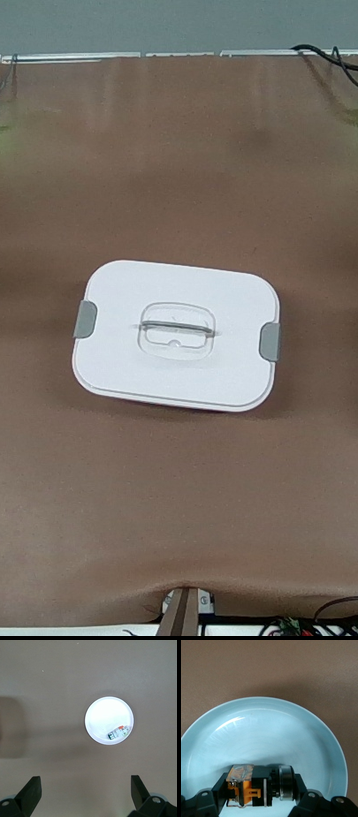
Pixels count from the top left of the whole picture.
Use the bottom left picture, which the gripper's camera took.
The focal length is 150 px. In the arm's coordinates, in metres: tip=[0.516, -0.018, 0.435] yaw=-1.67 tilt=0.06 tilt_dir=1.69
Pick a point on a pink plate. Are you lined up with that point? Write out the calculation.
Pink plate: pixel (99, 723)
Going straight down, the gripper lands at: (99, 724)
Gap right in the image: about 0.000 m
Gap up in the image: about 0.005 m
Image right, in the arm's axes = (cos(yaw), sin(yaw)) = (cos(-1.67), sin(-1.67)) = (-0.099, -0.995)
Image up, in the arm's axes = (-sin(yaw), cos(yaw)) = (0.995, -0.099)
Move = gap right * image right + gap up * image up = 0.000 * (-0.099, -0.995) + 0.005 * (0.995, -0.099) = (0.005, 0.000) m
New position = tip + move = (0.516, -0.018) + (0.005, 0.000) = (0.521, -0.018) m
Length of the move = sqrt(0.005^2 + 0.000^2) = 0.005 m
Lined up (within 0.02 m)? 0.005 < 0.02, so yes
